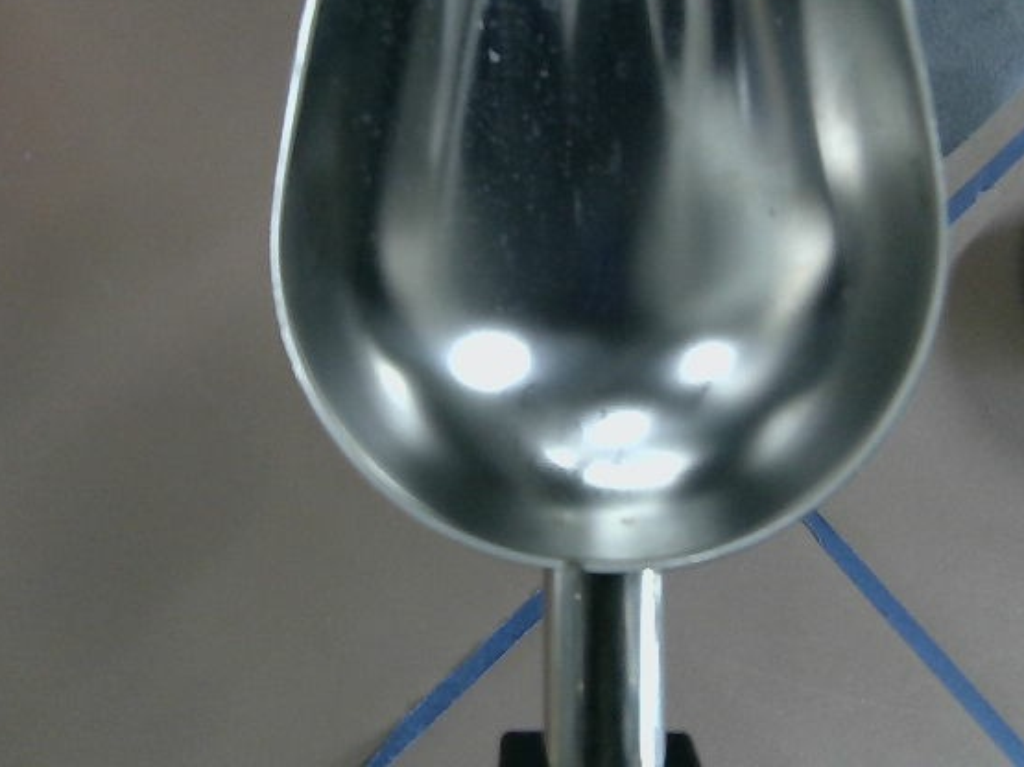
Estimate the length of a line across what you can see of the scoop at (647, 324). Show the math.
Physical size ≈ 11.5 cm
Edge pixels: (281, 324), (932, 324)
Size in the image = 932 − 281 = 651 px
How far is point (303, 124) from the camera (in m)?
0.159
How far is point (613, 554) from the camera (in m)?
0.127
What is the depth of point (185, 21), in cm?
37.2
